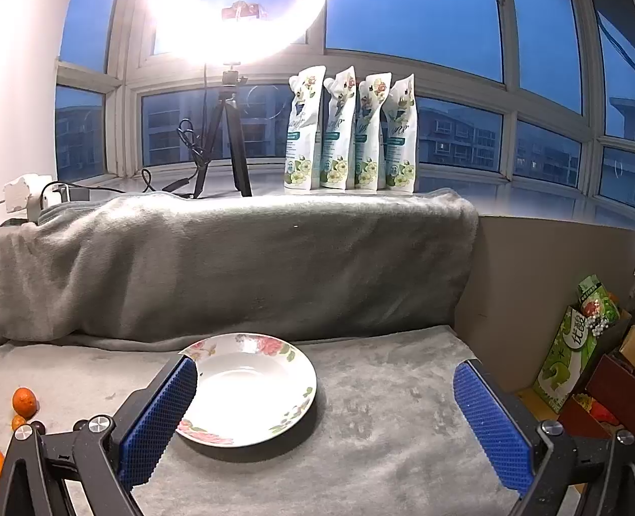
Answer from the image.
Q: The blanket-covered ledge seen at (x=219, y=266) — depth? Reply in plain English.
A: The depth at the blanket-covered ledge seen at (x=219, y=266) is 370 mm.
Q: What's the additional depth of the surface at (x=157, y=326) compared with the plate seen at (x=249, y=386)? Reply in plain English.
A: Along the optical axis, the surface at (x=157, y=326) lies beyond the plate seen at (x=249, y=386) by 59 mm.
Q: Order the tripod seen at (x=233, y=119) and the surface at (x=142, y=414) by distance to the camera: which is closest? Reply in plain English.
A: Looking at the tripod seen at (x=233, y=119) and the surface at (x=142, y=414), what sits nearer the lens is the surface at (x=142, y=414).
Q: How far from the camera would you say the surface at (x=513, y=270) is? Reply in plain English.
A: The distance from the camera to the surface at (x=513, y=270) is 459 mm.
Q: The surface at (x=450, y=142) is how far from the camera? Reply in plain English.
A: The image puts the surface at (x=450, y=142) at a depth of 1177 mm.
